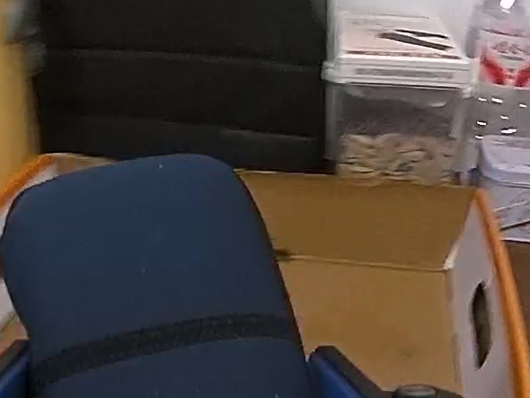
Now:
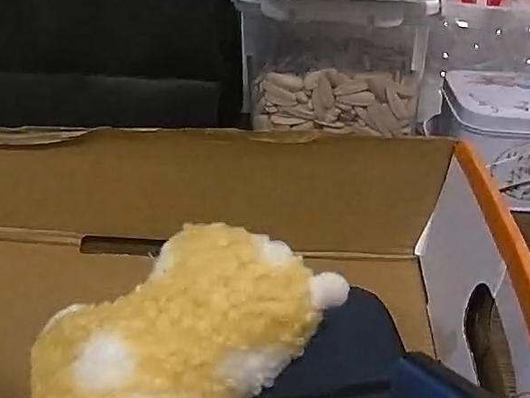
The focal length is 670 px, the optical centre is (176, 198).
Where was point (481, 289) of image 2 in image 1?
[480, 286]
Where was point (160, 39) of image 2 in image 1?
[272, 104]
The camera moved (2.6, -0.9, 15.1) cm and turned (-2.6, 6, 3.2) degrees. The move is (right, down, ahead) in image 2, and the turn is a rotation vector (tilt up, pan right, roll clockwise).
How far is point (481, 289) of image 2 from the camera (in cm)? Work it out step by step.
In image 1: (480, 286)
Lens distortion: too large to triangulate
Depth ≈ 23.9 cm
